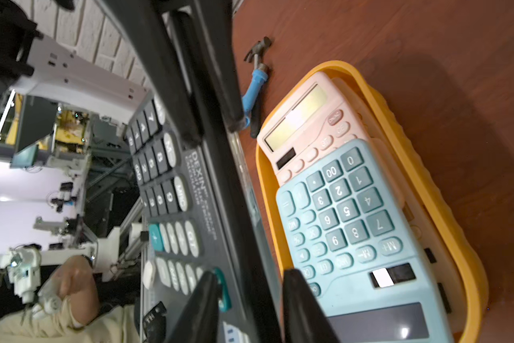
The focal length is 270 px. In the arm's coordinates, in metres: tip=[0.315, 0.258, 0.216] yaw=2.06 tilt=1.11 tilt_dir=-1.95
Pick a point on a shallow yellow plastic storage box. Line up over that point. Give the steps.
Shallow yellow plastic storage box: pixel (341, 70)
Spot straight below the gripper: (254, 286)
Error right in the image ≈ -0.053 m (measured in the arm's xy plane; from this camera angle, the point appears right of the landing spot)
Error up in the image ≈ 0.152 m
Image right, in the arm's axes = (cos(yaw), sin(yaw)) = (cos(2.06), sin(2.06)) = (-0.470, 0.883)
Image up, in the arm's axes = (-sin(yaw), cos(yaw)) = (-0.883, -0.470)
Move = error right × image right + error up × image up = -0.053 × (-0.470, 0.883) + 0.152 × (-0.883, -0.470) = (-0.109, -0.118) m
Goal = tip + move = (0.315, 0.258) + (-0.109, -0.118) = (0.206, 0.140) m
Length of the move = √((-0.109)² + (-0.118)²) = 0.161 m
Lined up to begin with (within 0.02 m)? 0.161 ≥ 0.02, so no
